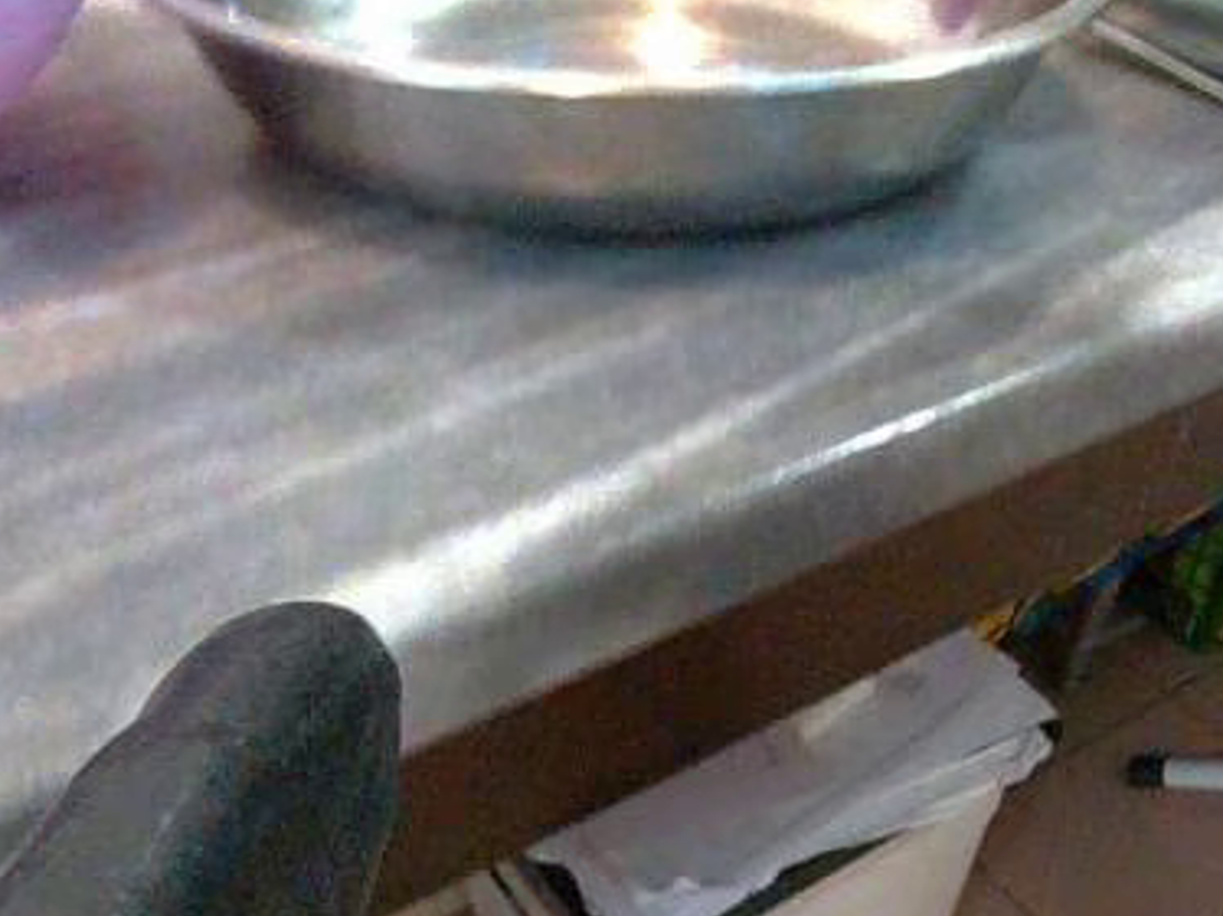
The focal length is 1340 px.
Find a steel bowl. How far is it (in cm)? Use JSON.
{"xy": [600, 27], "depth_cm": 25.3}
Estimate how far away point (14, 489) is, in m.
0.149
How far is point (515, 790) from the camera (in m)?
0.164
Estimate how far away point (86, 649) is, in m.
0.132
